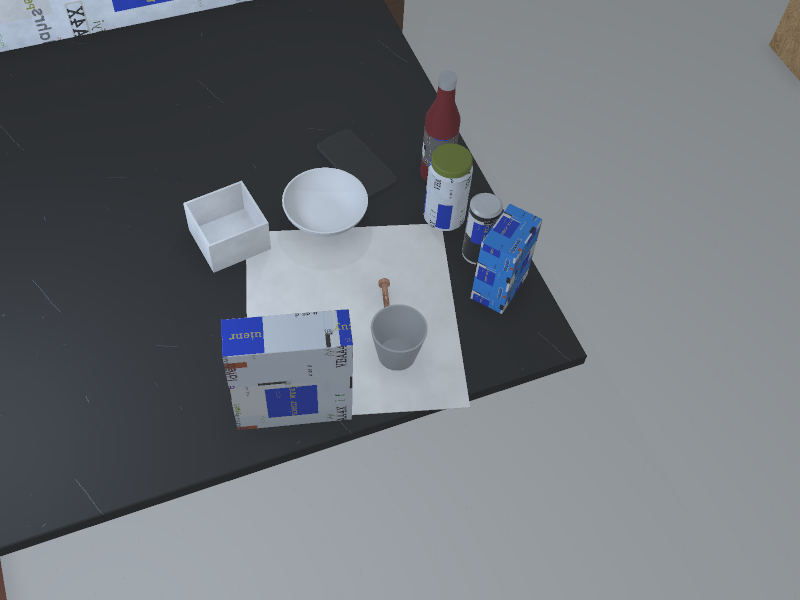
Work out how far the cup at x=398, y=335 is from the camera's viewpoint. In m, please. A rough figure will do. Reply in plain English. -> Around 1.5 metres.
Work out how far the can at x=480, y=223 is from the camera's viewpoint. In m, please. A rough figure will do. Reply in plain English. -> Around 1.5 metres.
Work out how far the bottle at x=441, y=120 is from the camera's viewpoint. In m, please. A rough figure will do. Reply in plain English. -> Around 1.6 metres.
